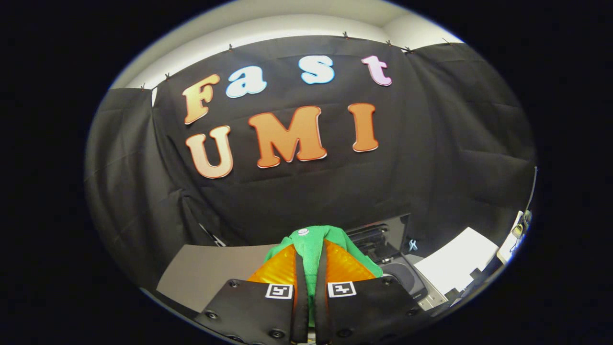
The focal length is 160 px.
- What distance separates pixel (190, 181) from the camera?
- Roughly 0.85 m from the viewpoint.
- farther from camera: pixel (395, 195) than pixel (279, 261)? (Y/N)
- Y
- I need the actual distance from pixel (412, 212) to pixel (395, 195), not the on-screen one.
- About 0.27 m, straight-line.
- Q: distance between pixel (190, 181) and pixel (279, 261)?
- My estimate is 1.09 m.
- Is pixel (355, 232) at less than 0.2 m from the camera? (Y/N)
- N
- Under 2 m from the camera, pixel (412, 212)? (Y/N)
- Y
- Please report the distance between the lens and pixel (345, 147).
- The camera is 0.84 m from pixel (345, 147).
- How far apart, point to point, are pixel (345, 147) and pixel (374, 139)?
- Approximately 0.19 m.
